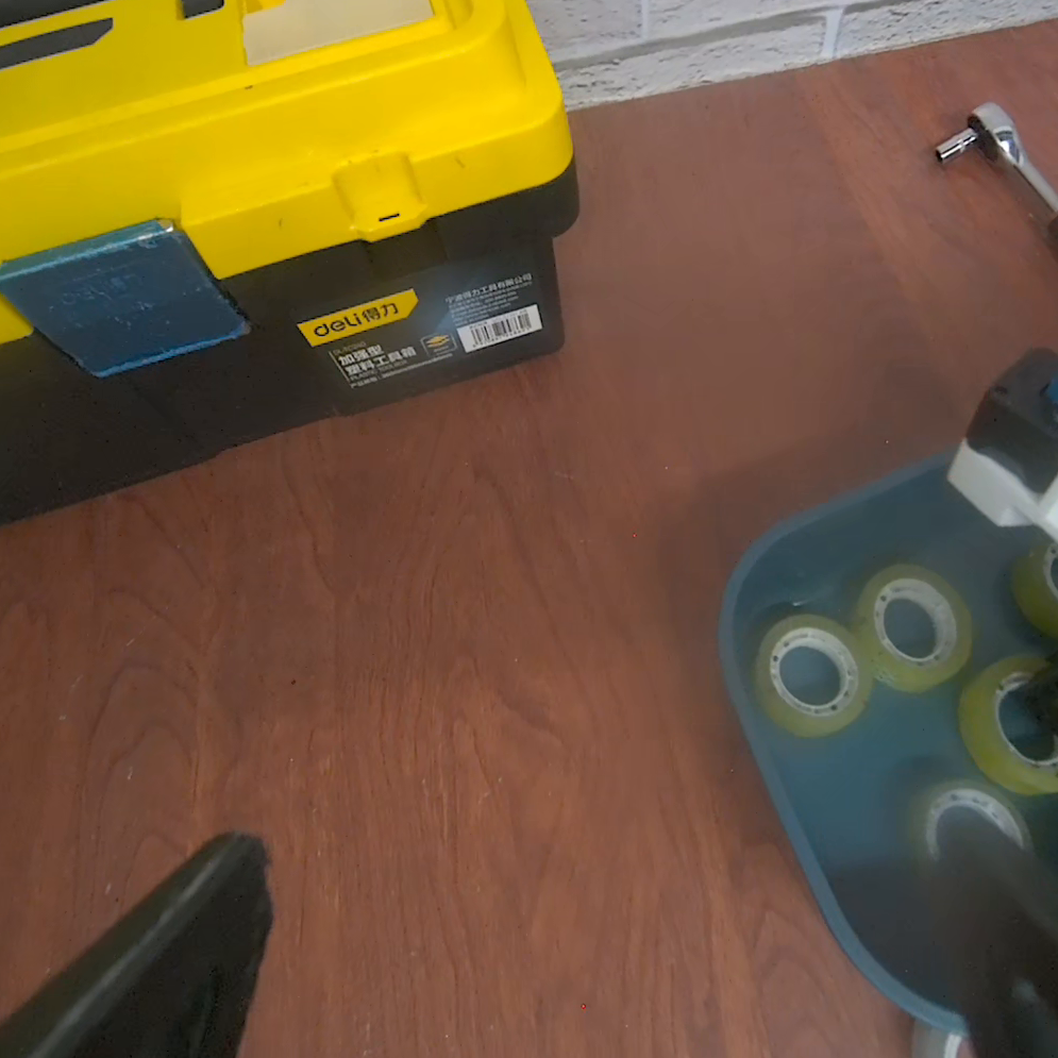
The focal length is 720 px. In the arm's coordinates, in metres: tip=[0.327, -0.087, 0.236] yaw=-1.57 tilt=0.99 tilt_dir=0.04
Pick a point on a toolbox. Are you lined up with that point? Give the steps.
Toolbox: at (45, 119)
Going straight down, the gripper lands at: (647, 869)
Offset right in the picture: about -0.198 m
Offset up in the picture: about 0.212 m
Picture right, in the arm's axes = (cos(yaw), sin(yaw)) = (cos(-1.57), sin(-1.57)) = (0.001, -1.000)
Picture up, in the arm's axes = (-sin(yaw), cos(yaw)) = (1.000, 0.001)
Move = offset right * picture right + offset up * picture up = -0.198 * (0.001, -1.000) + 0.212 * (1.000, 0.001) = (0.212, 0.198) m
Goal = tip + move = (0.327, -0.087) + (0.212, 0.198) = (0.539, 0.111) m
Distance to move = sqrt(0.212^2 + 0.198^2) = 0.290 m
Lined up (within 0.02 m)? 0.290 >= 0.02, so no
